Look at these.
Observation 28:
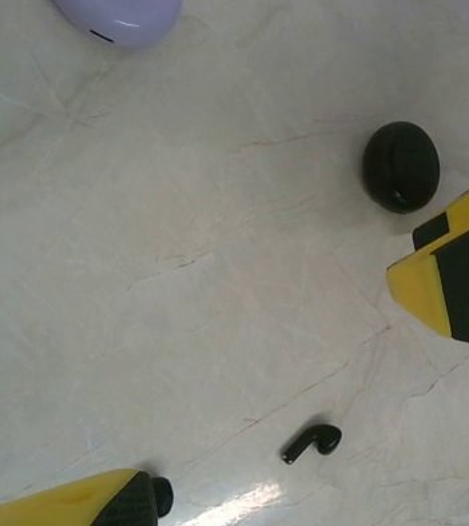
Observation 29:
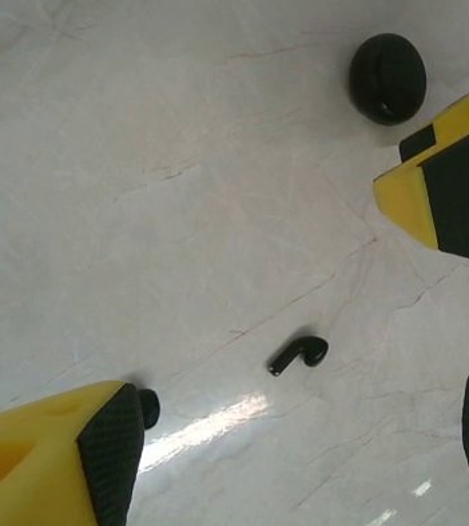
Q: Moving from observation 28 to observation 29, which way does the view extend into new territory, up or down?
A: down
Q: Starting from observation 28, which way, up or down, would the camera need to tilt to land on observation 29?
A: down
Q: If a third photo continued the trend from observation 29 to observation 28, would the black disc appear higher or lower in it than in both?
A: lower
